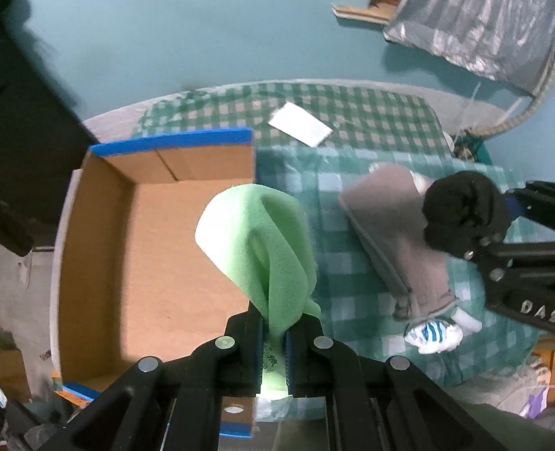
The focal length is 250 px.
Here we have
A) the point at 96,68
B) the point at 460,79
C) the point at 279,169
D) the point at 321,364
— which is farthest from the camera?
the point at 460,79

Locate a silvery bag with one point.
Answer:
(484, 8)

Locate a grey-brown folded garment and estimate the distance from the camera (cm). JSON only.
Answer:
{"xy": [398, 232], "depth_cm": 28.4}

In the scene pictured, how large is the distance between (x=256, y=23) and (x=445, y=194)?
0.734 m

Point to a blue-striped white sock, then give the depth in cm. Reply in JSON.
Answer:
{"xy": [434, 336], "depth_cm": 24.1}

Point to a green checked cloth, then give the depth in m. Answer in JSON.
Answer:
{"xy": [354, 109], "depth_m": 0.806}

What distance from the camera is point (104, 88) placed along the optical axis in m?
0.647

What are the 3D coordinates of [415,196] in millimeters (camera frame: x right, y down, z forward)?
(178, -38, 285)

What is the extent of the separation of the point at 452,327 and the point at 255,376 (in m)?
0.318

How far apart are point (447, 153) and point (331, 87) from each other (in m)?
0.501

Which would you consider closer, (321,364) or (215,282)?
(321,364)

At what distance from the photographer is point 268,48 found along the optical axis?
650 millimetres

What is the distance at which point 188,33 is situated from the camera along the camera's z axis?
54.4 cm

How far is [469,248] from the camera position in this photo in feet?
0.341

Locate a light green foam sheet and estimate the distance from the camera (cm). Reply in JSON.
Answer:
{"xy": [268, 240], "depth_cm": 9.8}

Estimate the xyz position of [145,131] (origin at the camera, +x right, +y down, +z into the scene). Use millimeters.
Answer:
(-480, -345, 770)

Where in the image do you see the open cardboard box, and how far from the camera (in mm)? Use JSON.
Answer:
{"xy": [80, 240], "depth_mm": 239}

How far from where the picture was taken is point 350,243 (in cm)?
32.7

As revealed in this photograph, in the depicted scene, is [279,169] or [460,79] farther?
[460,79]

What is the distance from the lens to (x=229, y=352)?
72mm

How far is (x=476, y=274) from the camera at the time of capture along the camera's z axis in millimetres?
312

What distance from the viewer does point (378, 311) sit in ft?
0.979

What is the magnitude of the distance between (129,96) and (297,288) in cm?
99.0
